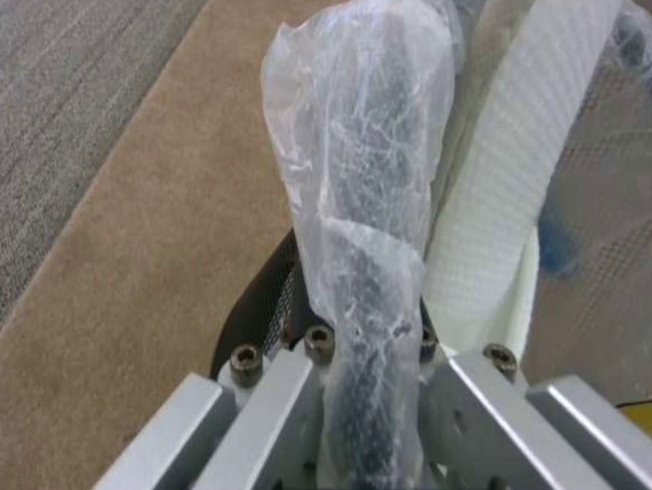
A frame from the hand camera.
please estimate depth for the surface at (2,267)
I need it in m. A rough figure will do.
It's 0.39 m away.

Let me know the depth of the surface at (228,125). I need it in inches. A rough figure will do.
It's roughly 23 in from the lens.

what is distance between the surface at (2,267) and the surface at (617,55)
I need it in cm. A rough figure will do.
About 54 cm, straight-line.

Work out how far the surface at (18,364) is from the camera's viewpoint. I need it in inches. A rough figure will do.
14 in, roughly.

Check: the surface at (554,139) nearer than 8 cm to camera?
No.

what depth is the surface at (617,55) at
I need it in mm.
Its depth is about 143 mm.

